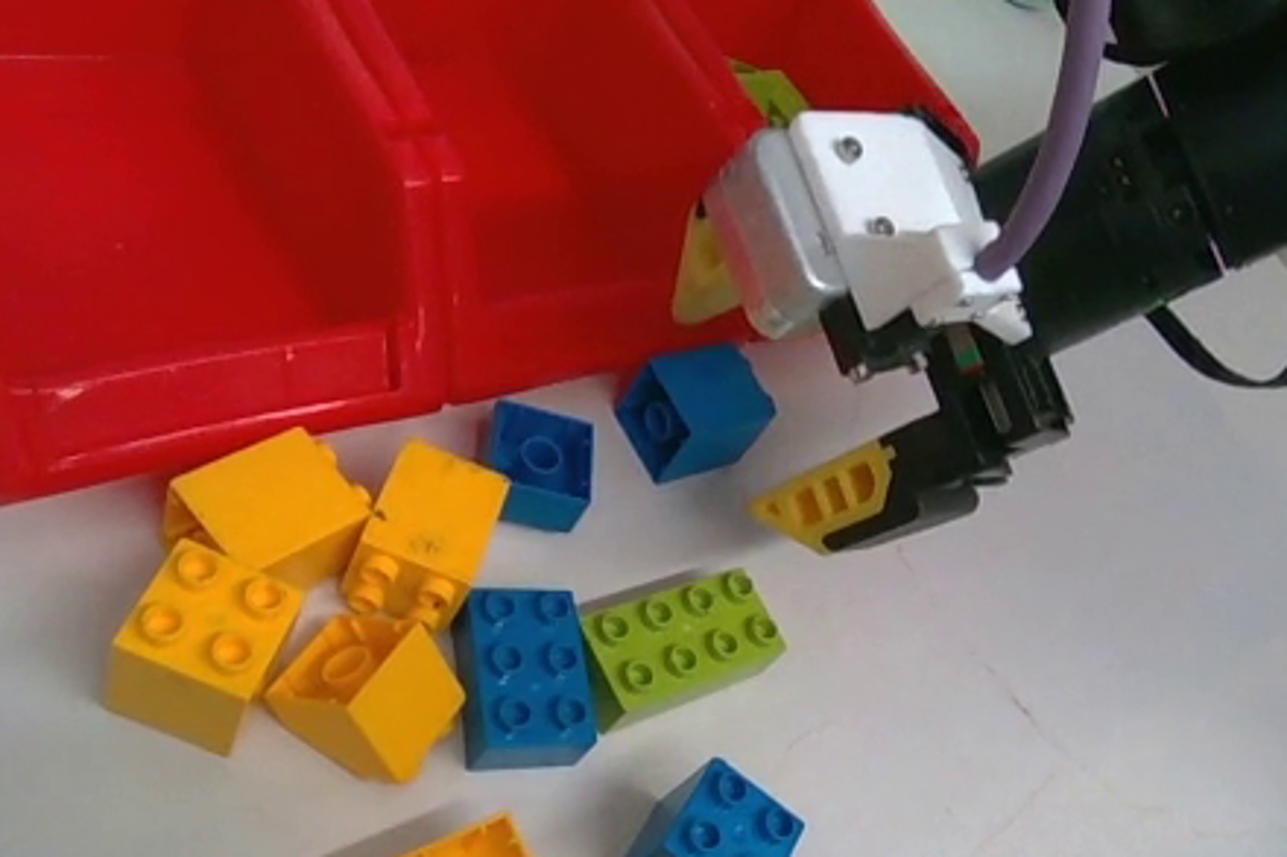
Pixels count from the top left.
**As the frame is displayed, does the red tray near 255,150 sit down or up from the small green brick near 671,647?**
up

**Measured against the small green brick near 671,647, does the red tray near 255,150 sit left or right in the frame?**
left

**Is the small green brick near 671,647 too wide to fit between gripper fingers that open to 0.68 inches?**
Yes.

